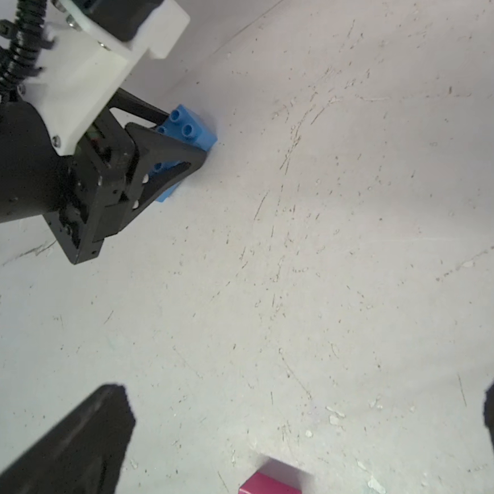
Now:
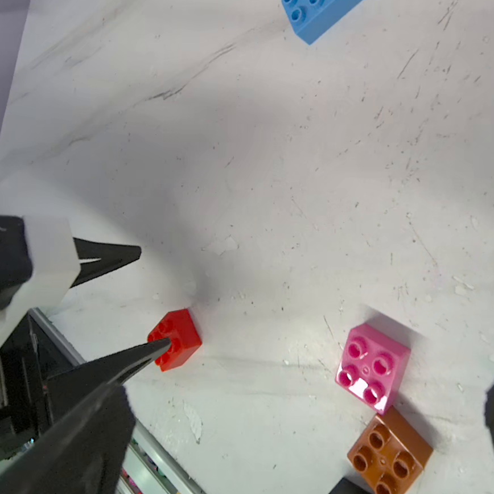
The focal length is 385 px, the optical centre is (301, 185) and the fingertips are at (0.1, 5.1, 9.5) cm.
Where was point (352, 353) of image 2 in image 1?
out of view
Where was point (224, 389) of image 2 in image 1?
out of view
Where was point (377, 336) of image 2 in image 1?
[268, 486]
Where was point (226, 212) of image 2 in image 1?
[110, 371]
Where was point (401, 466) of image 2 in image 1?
out of view
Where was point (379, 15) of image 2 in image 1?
[232, 163]
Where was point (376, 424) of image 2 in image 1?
out of view
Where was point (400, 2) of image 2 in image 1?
[247, 151]
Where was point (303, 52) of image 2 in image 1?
[168, 200]
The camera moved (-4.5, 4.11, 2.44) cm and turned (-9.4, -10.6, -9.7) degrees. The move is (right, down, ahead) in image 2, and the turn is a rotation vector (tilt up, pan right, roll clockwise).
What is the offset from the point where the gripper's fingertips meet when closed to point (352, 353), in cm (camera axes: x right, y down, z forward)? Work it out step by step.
Match in image 1: out of view, so can't triangulate
Depth by eye ≈ 22.0 cm
Right of the camera ≈ 3.0 cm
Down from the camera ≈ 8.9 cm
Offset = (right, down, depth) - fingertips = (3.0, 8.9, 22.0) - (0.1, 5.1, 9.5) = (2.9, 3.8, 12.5) cm
Between the fingers? no
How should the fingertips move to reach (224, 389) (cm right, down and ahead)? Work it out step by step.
Match in image 1: out of view, so can't triangulate
Depth by eye ≈ 29.5 cm
Right of the camera ≈ -5.9 cm
Down from the camera ≈ 14.6 cm
Offset = (right, down, depth) - fingertips = (-5.9, 14.6, 29.5) - (0.1, 5.1, 9.5) = (-6.0, 9.5, 20.0) cm
Between the fingers? no
